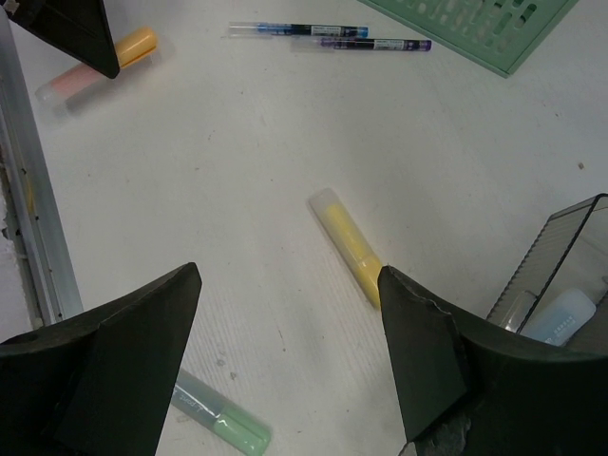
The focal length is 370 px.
1. Which direction, right or left, gets the organizer near (497, 33) over to the green highlighter near (197, 399)?
left
2. Pick the organizer near (497, 33) as your reference: is the yellow highlighter near (355, 251) to the left or to the right in the frame?
left
3. In the image, to move the organizer near (497, 33) to the green highlighter near (197, 399), is the direction down or up?
down
